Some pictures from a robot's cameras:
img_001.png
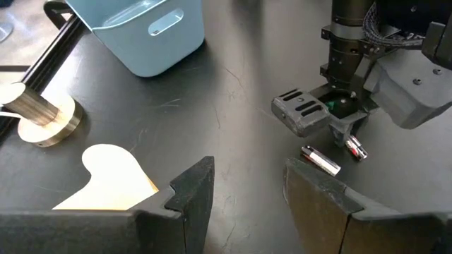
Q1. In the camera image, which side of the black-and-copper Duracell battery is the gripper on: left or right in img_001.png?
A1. left

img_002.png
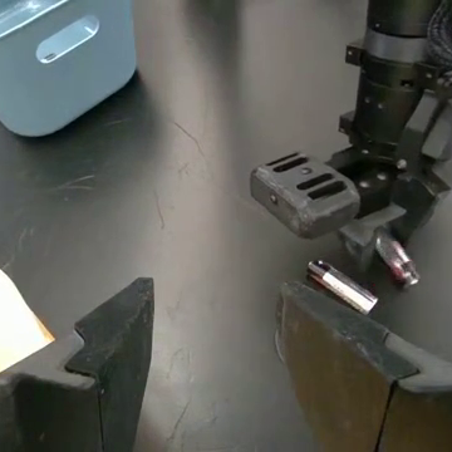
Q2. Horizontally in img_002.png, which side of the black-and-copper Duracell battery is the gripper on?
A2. left

